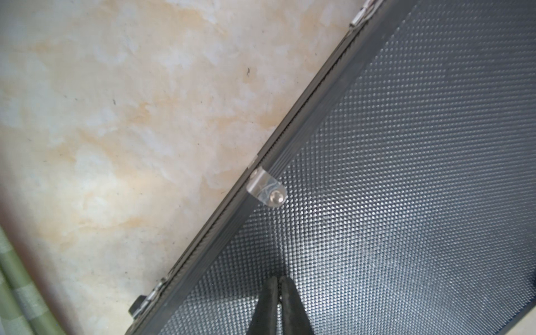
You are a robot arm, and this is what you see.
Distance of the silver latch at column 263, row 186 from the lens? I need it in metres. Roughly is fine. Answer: ~0.08 metres.
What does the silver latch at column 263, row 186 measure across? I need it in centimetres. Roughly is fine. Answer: ~1 centimetre.
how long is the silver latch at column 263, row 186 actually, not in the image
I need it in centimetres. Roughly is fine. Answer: ~2 centimetres.
